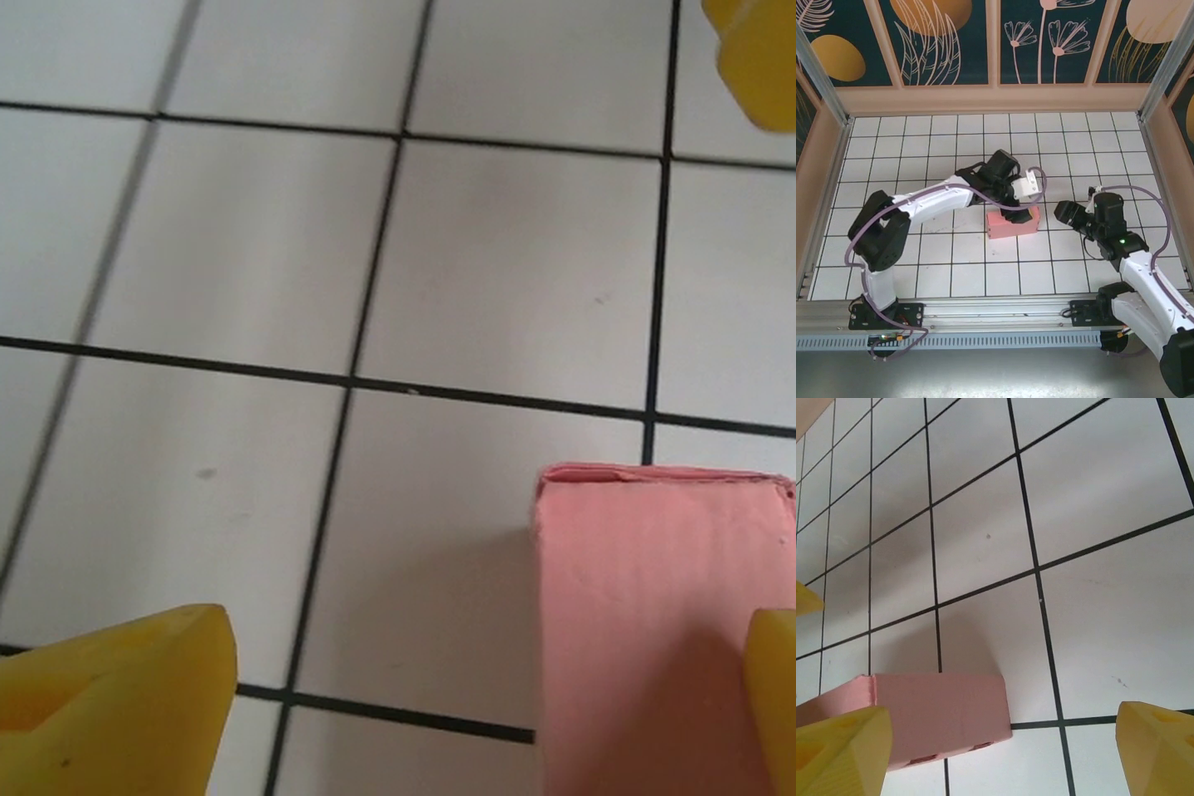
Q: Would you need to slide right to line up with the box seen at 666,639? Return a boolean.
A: true
